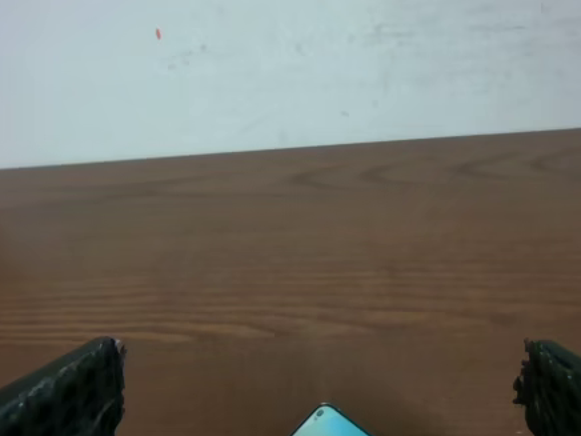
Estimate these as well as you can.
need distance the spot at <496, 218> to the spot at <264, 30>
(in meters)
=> Just about 0.351 meters.
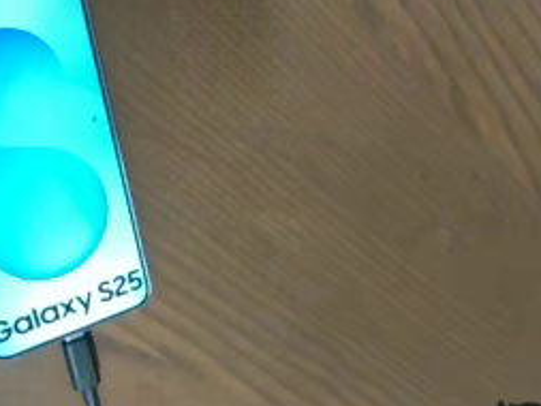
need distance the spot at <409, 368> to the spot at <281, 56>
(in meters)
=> Just about 0.196 meters.
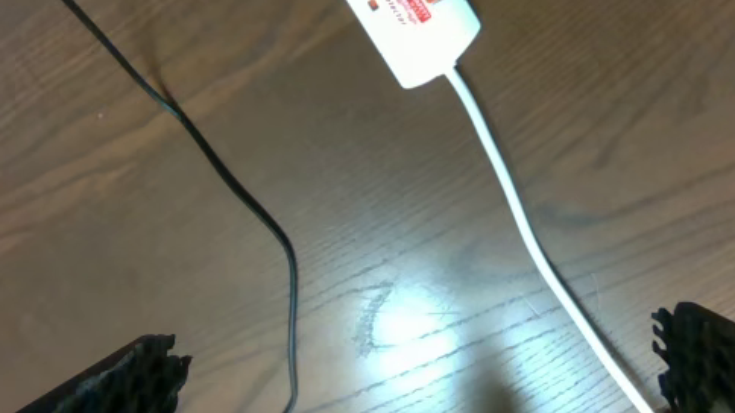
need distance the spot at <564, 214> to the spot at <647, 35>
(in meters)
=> Just about 0.134 meters.
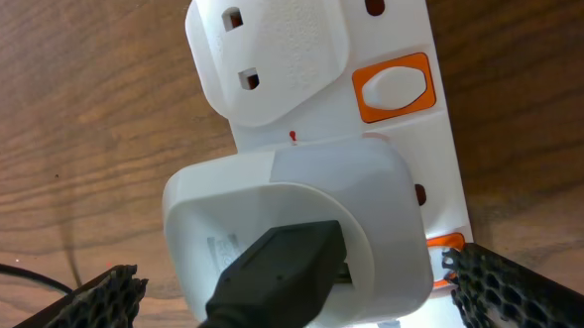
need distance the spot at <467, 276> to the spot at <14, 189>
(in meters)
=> Just about 0.241 meters.
